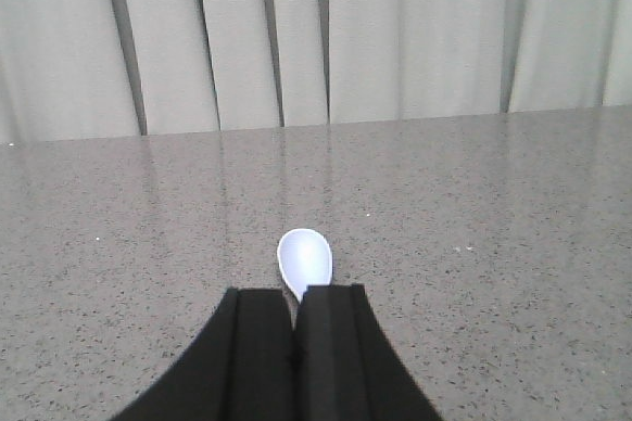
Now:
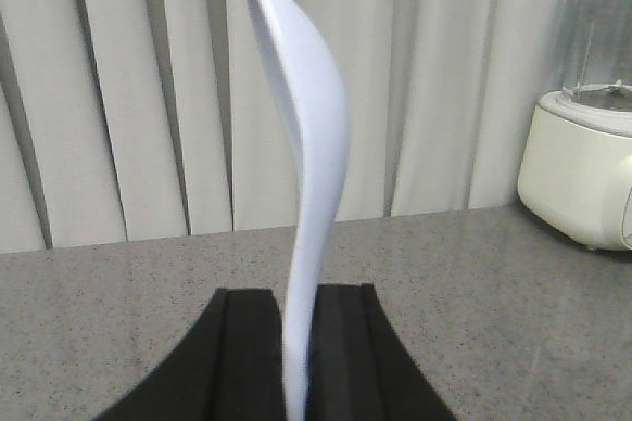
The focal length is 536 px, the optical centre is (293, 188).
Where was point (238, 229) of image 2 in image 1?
[335, 121]
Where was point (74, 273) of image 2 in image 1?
[167, 152]
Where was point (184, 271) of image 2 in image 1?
[277, 150]
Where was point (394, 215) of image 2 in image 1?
[512, 111]
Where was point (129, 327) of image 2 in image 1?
[221, 185]
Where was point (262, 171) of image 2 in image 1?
[361, 55]
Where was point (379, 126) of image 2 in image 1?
[496, 1]
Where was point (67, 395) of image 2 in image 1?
[156, 226]
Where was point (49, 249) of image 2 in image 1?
[143, 135]
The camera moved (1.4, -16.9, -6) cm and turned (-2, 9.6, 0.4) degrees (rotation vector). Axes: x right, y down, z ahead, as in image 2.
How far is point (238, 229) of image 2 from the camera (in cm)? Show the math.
Match in image 1: (335, 121)
Lens distortion: small
Corrected for the turn = (335, 121) rotated by (2, -9.6, -0.4) degrees = (244, 102)
Shift in y = 102 - 229 = -127 px
Pixels from centre = 102 - 188 = -86 px
Depth = (focal length · move down - pixels from centre · move ahead) / shift = (536 · (-16.9) - (-86) · (-6)) / (-127) = (-9058.4 - 516) / (-127) = -9574.4 / (-127) = 75.4 cm
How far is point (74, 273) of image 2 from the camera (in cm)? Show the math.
Match in image 1: (167, 152)
Lens distortion: small
Corrected for the turn = (167, 152) rotated by (2, -9.6, -0.4) degrees = (66, 132)
Shift in y = 132 - 273 = -141 px
Pixels from centre = 132 - 188 = -56 px
Depth = (focal length · move down - pixels from centre · move ahead) / shift = (536 · (-16.9) - (-56) · (-6)) / (-141) = (-9058.4 - 336) / (-141) = -9394.4 / (-141) = 66.6 cm
